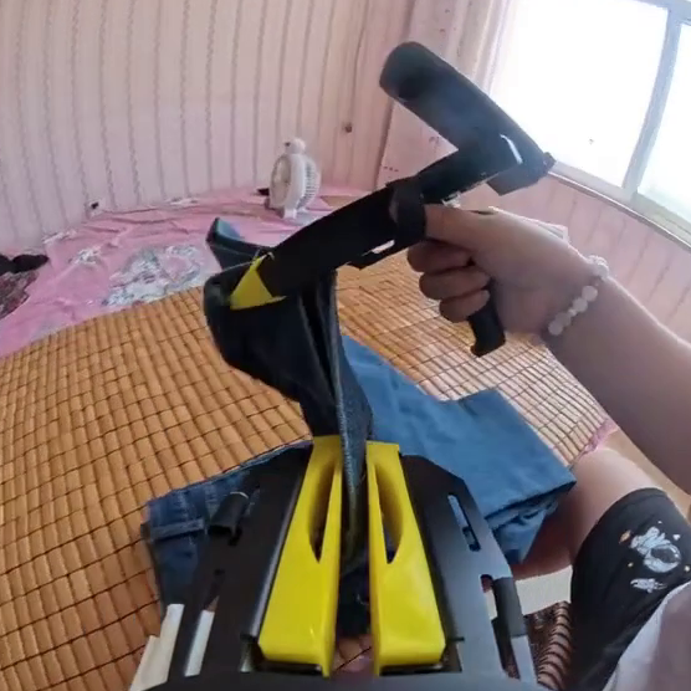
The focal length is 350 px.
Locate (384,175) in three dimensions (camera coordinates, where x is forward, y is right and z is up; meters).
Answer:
(2.085, 0.225, 1.060)

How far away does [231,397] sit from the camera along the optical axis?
512mm

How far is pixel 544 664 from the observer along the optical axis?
0.763 feet

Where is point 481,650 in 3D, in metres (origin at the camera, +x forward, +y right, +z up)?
(0.045, 0.026, -0.055)

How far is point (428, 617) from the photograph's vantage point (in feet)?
0.176

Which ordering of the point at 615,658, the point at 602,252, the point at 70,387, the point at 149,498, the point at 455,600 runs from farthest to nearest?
1. the point at 602,252
2. the point at 70,387
3. the point at 149,498
4. the point at 615,658
5. the point at 455,600

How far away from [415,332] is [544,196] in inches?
50.97

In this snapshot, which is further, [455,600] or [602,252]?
[602,252]

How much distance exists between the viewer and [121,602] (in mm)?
248

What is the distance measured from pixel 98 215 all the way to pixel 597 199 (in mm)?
2170

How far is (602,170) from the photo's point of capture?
1.302 m

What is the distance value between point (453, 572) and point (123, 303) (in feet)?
2.845

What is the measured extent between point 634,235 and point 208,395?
166.7cm

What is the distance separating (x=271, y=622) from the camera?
5.3cm

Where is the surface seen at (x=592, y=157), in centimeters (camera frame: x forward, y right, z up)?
(132.1, 111.6, 97.2)

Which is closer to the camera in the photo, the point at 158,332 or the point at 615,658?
the point at 615,658

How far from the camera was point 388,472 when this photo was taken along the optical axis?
0.099 meters

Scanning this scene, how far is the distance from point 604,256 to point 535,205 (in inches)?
16.01

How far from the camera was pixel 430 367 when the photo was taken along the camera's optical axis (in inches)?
24.60

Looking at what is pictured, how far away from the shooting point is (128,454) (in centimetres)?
40.3

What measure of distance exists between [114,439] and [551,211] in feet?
5.970

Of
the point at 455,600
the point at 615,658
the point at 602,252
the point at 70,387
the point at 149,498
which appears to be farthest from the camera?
the point at 602,252

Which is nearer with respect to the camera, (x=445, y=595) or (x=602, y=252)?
(x=445, y=595)
